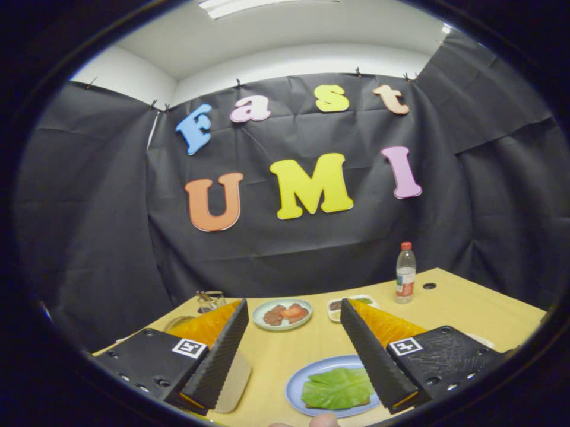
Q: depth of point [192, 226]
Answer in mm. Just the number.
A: 894
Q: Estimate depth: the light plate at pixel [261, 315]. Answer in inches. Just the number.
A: 21.7
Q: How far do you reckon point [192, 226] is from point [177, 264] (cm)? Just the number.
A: 26.2
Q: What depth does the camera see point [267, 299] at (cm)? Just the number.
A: 70.8
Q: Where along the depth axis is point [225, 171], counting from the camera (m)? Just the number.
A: 0.915
